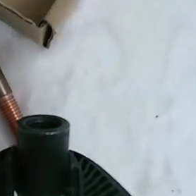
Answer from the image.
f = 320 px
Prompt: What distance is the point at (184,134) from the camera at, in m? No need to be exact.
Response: Approximately 0.17 metres

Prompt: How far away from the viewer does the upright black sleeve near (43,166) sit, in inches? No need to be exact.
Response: Approximately 4 inches

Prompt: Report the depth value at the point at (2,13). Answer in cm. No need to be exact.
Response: Approximately 14 centimetres

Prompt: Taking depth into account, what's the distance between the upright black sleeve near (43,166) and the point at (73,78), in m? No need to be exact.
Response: Approximately 0.06 metres

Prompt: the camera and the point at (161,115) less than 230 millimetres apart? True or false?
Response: True

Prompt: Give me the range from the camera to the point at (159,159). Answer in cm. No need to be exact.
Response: Approximately 17 centimetres

